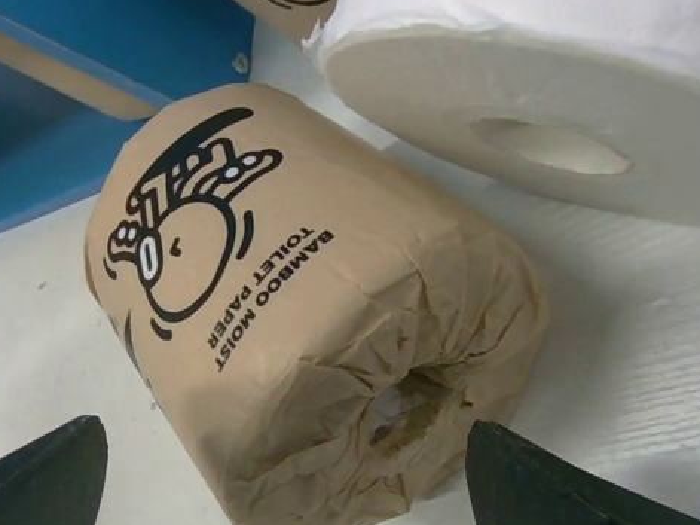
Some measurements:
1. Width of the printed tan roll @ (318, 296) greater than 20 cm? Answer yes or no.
no
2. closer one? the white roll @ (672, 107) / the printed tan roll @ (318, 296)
the white roll
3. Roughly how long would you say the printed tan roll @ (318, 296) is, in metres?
around 0.141 m
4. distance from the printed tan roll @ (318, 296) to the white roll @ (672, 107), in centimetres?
around 7.2 cm
